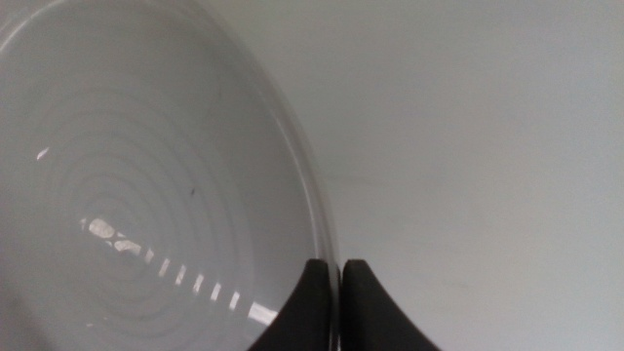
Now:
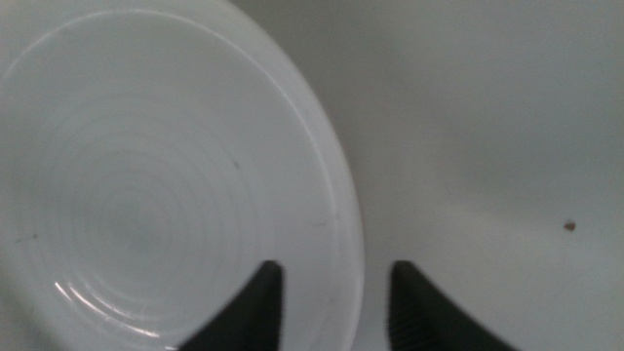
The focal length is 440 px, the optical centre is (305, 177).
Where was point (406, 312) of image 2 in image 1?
on the gripper
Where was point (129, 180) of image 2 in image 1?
out of view
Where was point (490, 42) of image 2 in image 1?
out of view
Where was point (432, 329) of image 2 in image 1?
on the gripper
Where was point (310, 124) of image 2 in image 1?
[0, 64]
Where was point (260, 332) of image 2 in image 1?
on the gripper
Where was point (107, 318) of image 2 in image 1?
out of view
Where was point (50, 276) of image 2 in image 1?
out of view
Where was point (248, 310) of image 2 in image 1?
on the gripper
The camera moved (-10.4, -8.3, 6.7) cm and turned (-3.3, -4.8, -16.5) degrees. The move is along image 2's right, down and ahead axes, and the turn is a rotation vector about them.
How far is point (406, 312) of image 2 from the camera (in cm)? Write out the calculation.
Match in image 1: it moves with the camera, so can't triangulate
Depth by eye ≈ 9.8 cm
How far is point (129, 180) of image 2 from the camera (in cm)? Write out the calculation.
Match in image 1: out of view, so can't triangulate
Depth by eye ≈ 17.2 cm
